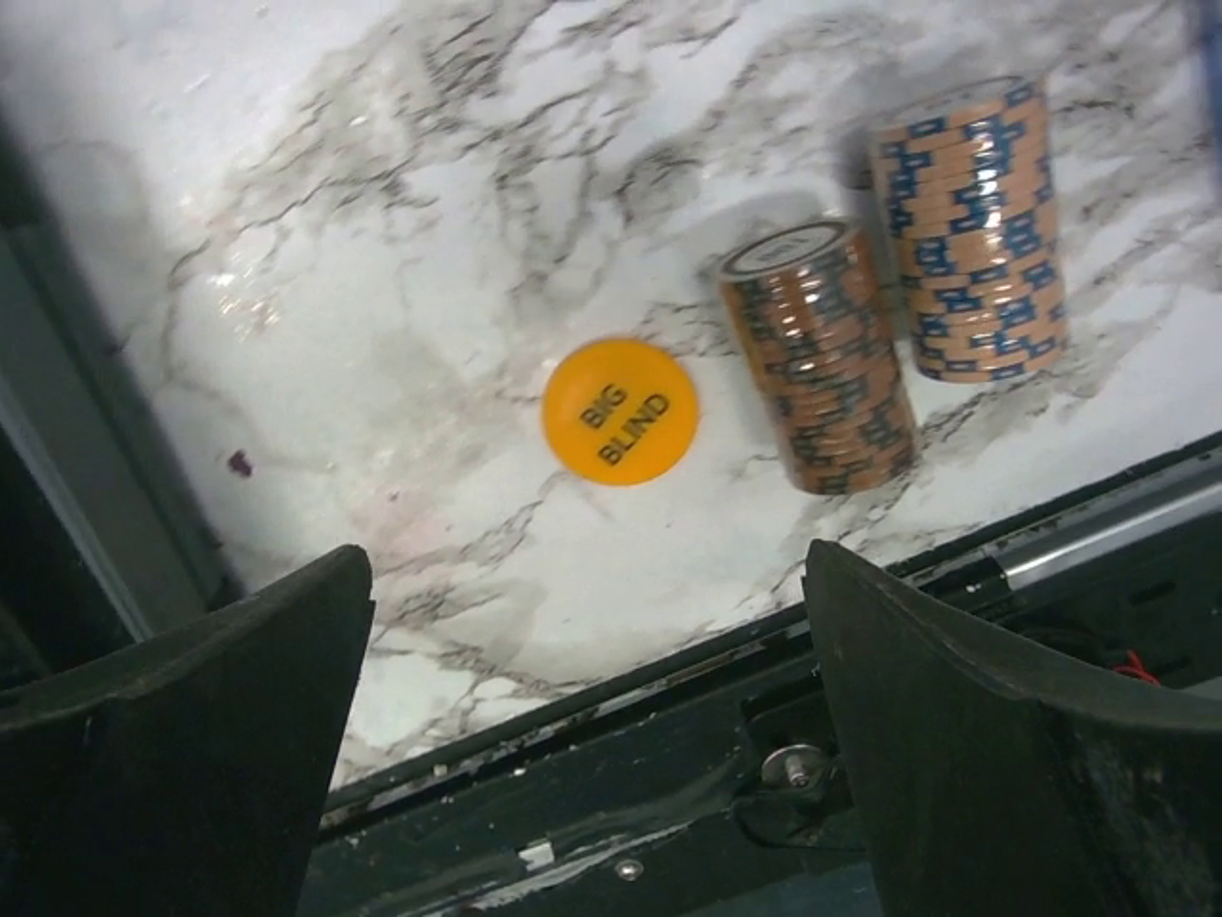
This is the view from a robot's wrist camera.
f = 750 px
Q: Is the yellow token's width under 4.5 inches?
A: Yes.
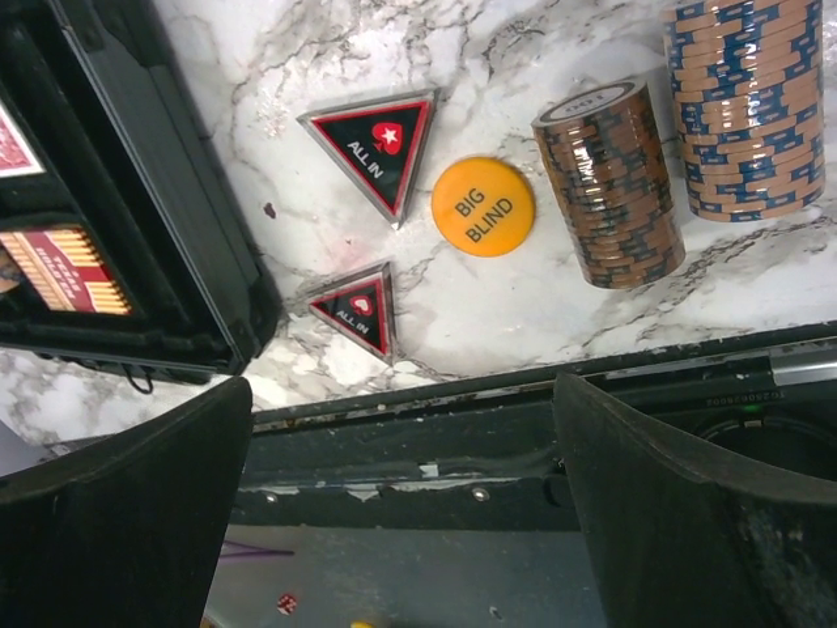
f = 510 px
Q: Is the yellow round token at column 484, row 202's width under 0.8 inches?
A: No.
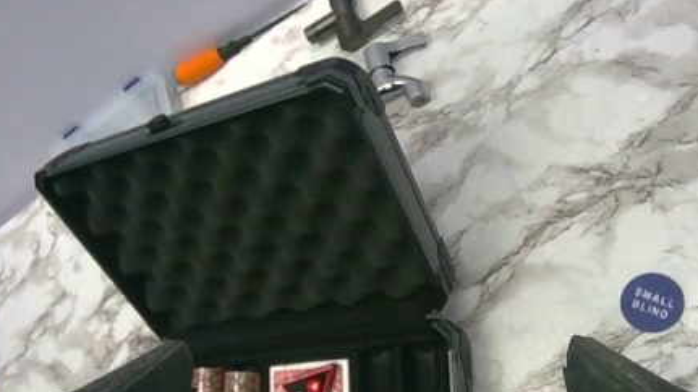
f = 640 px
Q: Is the blue round token's width under 3 inches?
A: Yes.
